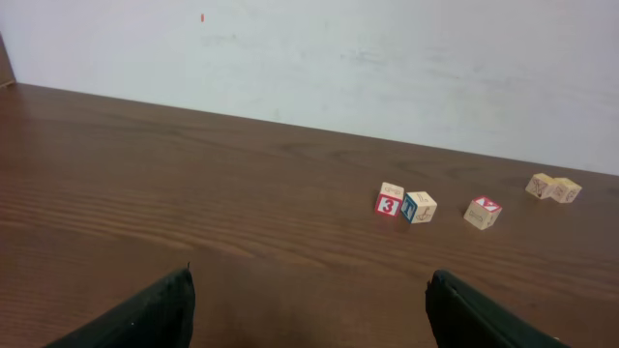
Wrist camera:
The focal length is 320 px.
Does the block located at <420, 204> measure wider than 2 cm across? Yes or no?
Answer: yes
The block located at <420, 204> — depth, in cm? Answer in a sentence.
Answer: Relative to the camera, the block located at <420, 204> sits at a depth of 38.9 cm.
